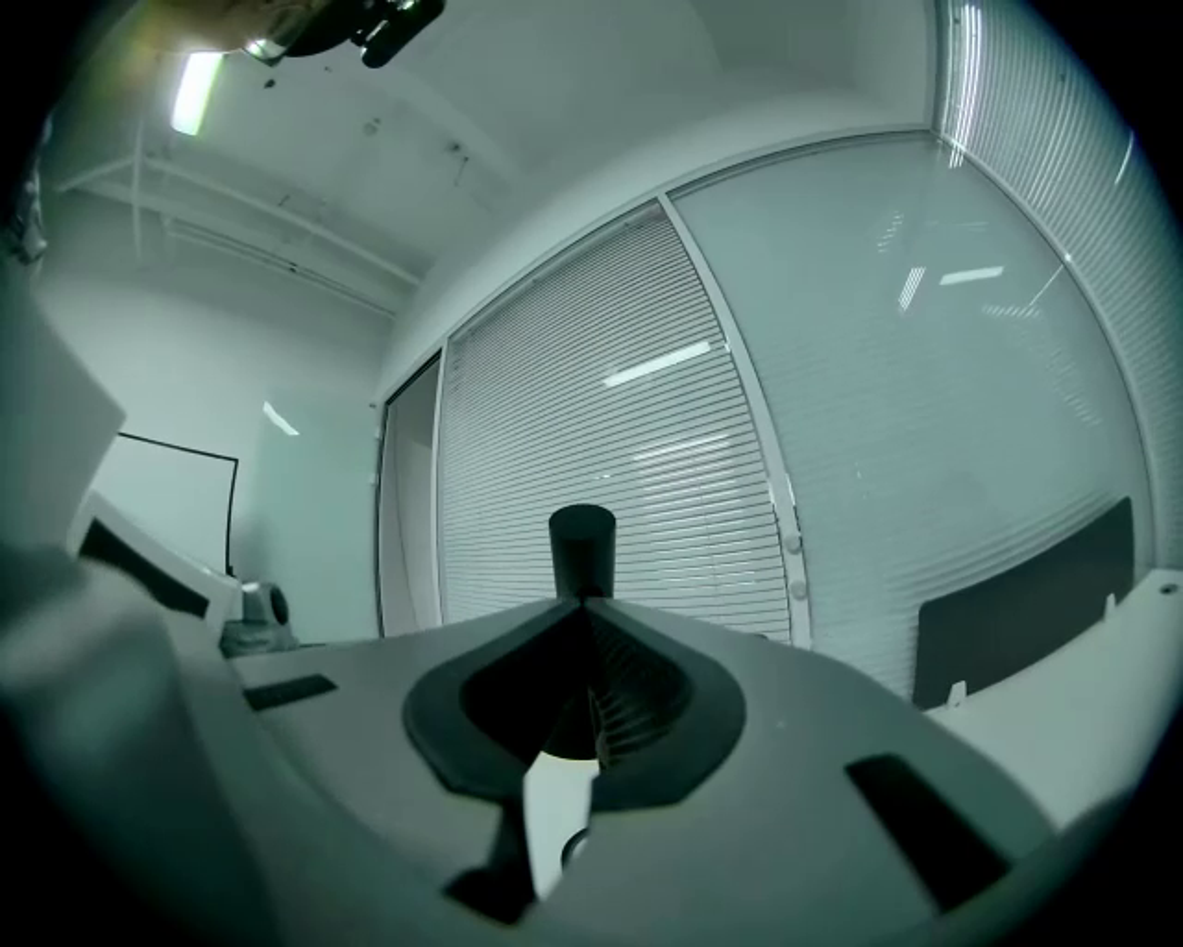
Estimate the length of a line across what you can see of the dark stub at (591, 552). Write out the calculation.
Actual size ≈ 3.7 cm
Edge pixels: (551, 552), (614, 552)
Size in the image = 614 - 551 = 63 px
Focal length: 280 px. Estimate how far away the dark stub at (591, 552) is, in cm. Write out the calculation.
Distance from the camera = focal length · actual size / size in the image = 280 · 3.7 / 63 = 16.4 cm
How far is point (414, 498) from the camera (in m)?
1.849
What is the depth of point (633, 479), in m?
0.708
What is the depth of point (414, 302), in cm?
182.3
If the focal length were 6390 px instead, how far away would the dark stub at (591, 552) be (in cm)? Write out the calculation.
Distance from the camera = focal length · actual size / size in the image = 6390 · 3.7 / 63 = 375.3 cm
